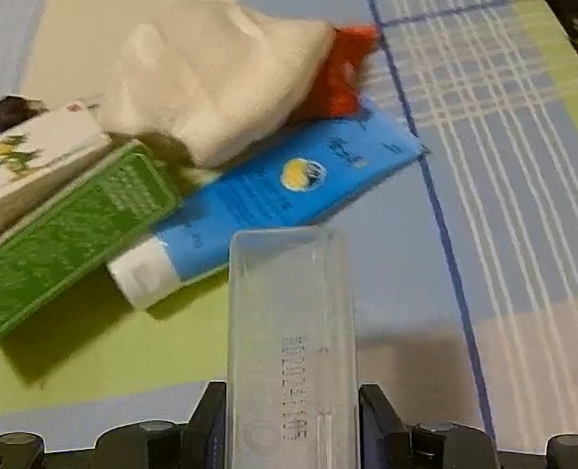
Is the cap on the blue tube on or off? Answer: The white cap is on the tube.
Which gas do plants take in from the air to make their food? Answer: Carbon dioxide
From the camera's point of view, is the green box at pixel 49,248 more than 0.3 m away? (Y/N) Answer: N
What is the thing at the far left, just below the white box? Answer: A green box
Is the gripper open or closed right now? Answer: Closed around a clear plastic object
